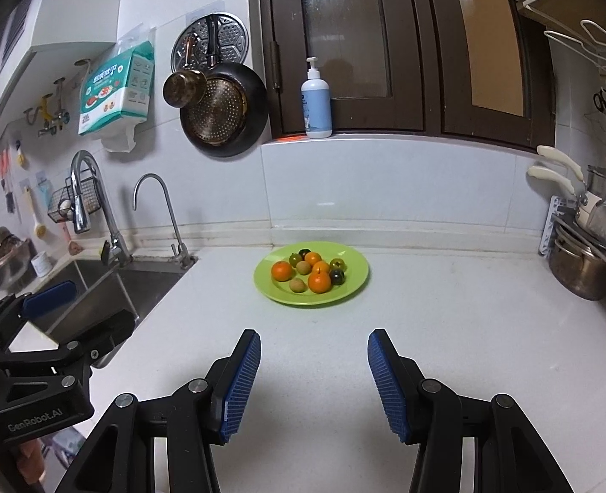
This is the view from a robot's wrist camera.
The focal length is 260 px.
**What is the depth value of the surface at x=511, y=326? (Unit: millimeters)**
314

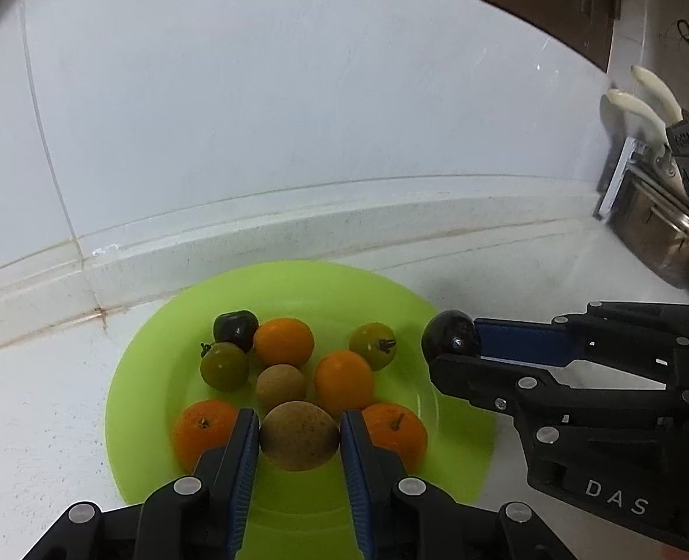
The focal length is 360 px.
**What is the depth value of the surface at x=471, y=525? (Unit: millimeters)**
62

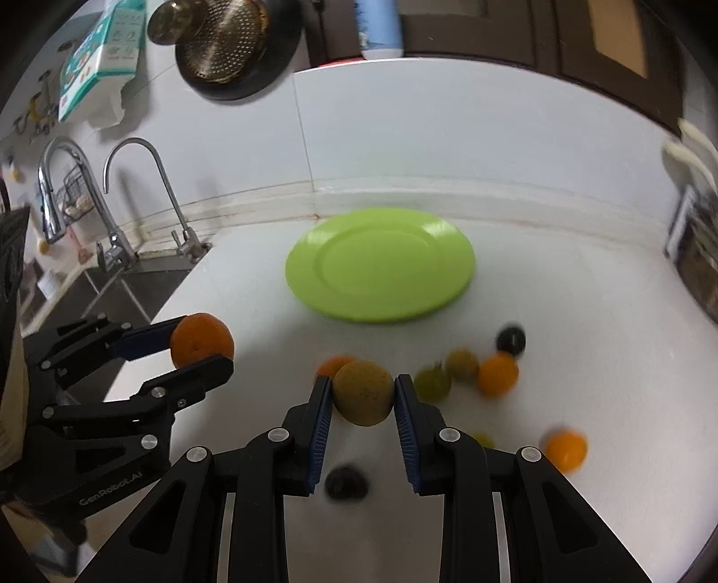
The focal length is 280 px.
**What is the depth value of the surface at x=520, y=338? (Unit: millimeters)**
200

